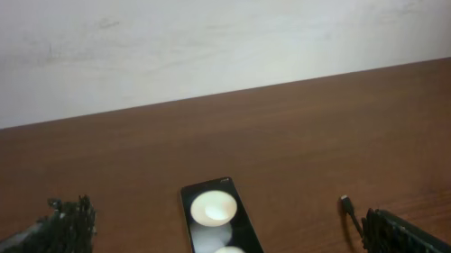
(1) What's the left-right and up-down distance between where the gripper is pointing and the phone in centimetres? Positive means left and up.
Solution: [0.7, -19.0]
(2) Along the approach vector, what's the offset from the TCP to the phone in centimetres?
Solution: 14.7
